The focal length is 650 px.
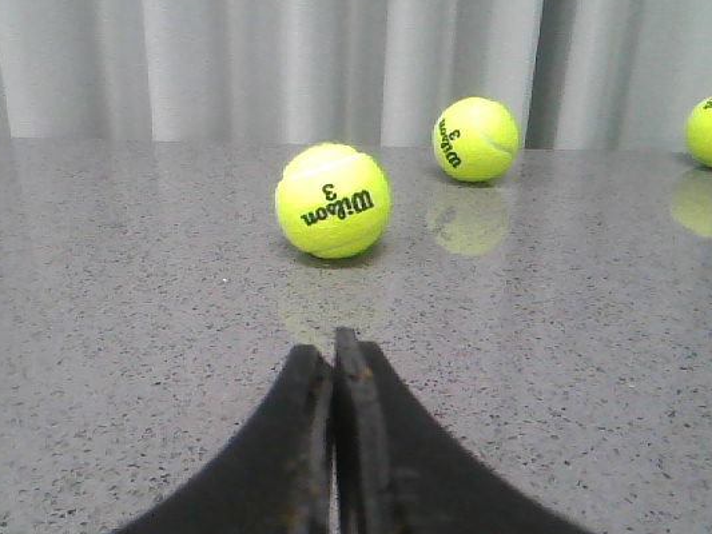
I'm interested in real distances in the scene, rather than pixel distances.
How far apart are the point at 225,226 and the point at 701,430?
0.313m

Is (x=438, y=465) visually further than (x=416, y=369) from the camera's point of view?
No

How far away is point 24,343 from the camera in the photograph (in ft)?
1.023

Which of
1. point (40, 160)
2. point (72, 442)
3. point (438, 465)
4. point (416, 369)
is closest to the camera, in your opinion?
point (438, 465)

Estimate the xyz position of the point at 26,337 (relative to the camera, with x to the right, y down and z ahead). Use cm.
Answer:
(-16.1, 3.4, 31.7)

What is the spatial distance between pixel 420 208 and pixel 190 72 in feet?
0.994

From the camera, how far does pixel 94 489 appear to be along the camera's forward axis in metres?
0.227

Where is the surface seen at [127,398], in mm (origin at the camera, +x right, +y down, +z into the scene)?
(-95, 55, 273)

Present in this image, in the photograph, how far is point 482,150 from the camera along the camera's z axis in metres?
0.518

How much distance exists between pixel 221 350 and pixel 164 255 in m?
0.125

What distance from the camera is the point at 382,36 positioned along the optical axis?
0.637 m

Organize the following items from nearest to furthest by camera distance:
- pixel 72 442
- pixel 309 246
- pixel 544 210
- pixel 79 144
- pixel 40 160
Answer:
pixel 72 442 → pixel 309 246 → pixel 544 210 → pixel 40 160 → pixel 79 144

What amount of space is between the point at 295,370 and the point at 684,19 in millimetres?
679

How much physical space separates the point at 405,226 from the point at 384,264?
7.1 centimetres

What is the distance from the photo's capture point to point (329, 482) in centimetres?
9.5

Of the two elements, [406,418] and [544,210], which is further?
[544,210]

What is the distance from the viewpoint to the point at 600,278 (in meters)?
0.387

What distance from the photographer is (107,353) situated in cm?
30.4

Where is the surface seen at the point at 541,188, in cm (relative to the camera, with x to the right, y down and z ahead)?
(15.2, -6.4, 54.2)

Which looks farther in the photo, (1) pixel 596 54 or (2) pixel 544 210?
(1) pixel 596 54

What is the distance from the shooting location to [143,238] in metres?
0.437

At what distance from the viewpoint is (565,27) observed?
641 mm

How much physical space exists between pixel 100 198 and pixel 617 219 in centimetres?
39.2
